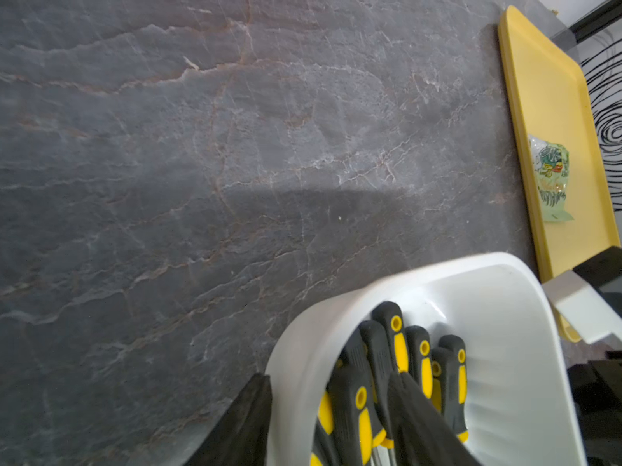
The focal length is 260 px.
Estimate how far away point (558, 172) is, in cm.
32.5
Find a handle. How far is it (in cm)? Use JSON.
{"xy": [418, 337], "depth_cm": 15.5}
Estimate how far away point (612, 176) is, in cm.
53.1
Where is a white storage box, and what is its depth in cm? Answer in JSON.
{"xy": [477, 296], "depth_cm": 15.9}
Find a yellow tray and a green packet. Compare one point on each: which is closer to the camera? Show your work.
Yellow tray: at (547, 89), depth ≈ 37.3 cm
Green packet: at (550, 156), depth ≈ 32.2 cm
Comparison: 32.2 < 37.3
Closer to the camera: green packet
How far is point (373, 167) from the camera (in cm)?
18.3
